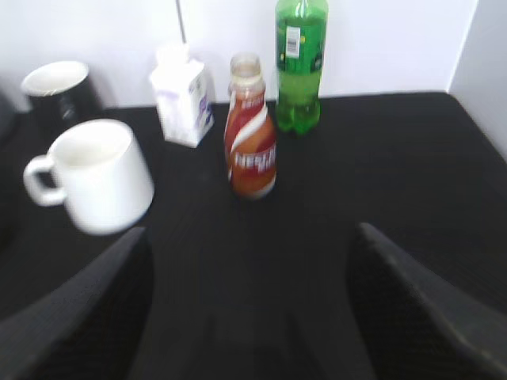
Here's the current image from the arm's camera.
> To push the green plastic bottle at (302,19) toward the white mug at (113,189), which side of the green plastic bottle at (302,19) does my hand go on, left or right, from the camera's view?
right
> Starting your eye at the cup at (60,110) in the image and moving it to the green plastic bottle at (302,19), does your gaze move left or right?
right
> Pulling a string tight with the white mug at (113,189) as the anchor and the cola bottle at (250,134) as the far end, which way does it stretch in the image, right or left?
right
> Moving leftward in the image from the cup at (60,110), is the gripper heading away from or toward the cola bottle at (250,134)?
away from
